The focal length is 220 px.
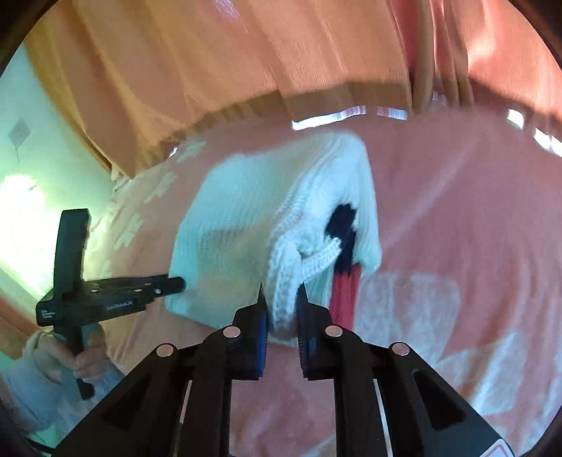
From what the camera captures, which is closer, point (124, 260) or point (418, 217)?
point (418, 217)

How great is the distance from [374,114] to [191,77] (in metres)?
0.444

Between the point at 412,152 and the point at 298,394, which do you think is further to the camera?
the point at 412,152

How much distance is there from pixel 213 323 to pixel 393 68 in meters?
0.483

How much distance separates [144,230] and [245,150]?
0.237 m

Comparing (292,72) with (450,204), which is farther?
(292,72)

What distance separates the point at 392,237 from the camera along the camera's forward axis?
186mm

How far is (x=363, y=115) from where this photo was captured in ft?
1.120

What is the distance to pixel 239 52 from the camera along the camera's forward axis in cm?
36.6

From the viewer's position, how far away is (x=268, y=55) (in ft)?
1.215

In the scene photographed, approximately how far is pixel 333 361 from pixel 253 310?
4.1 cm

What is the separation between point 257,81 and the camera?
0.432m

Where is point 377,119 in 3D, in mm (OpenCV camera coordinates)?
(168, -194, 320)

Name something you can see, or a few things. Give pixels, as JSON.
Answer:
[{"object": "pale green wall", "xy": [31, 158]}, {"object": "garment", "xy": [253, 218]}]

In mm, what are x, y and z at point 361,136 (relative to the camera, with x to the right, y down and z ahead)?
(126, -145, 303)

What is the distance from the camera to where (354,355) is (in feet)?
0.196

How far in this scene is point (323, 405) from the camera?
0.118m

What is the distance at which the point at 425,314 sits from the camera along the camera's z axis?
136 millimetres
